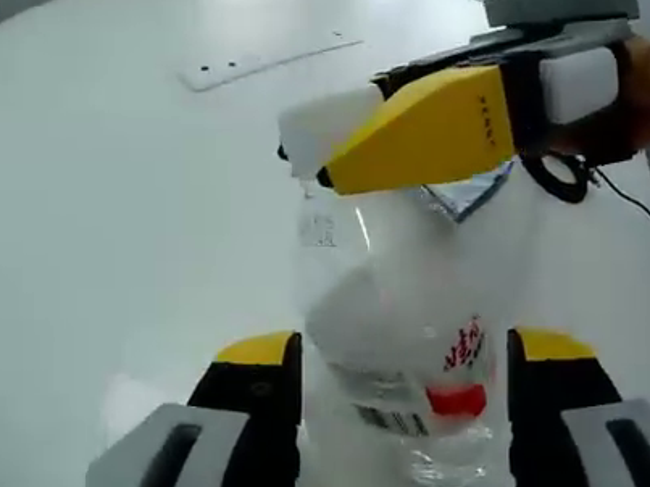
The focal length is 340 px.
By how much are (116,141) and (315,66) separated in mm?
250

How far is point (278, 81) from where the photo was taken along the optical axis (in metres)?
0.341

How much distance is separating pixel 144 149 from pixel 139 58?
0.174 m

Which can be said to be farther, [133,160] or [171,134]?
[171,134]

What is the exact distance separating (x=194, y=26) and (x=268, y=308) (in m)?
0.423

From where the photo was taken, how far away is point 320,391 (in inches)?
6.94

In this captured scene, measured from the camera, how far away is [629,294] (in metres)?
0.243

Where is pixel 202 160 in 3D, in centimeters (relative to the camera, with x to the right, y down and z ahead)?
(-10.1, -6.2, 25.7)

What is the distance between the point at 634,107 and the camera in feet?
0.347

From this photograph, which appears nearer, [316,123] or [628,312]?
[316,123]

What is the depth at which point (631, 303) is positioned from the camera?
23.5cm

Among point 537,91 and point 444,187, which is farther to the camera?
point 444,187

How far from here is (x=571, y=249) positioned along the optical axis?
26.8 cm

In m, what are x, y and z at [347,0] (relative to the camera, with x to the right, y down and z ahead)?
(0.022, -0.501, 0.579)

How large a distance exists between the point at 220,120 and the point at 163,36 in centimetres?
22.3

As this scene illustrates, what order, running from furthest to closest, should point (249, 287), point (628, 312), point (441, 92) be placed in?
point (628, 312)
point (249, 287)
point (441, 92)

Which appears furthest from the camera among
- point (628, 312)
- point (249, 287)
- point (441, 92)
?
point (628, 312)

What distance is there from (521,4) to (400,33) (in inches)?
19.13

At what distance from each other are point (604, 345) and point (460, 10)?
0.993 meters

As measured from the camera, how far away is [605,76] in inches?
2.60

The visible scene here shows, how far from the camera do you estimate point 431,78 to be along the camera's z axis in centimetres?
7.1

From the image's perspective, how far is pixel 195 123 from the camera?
280 millimetres

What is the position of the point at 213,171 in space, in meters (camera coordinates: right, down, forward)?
(-0.089, -0.052, 0.253)
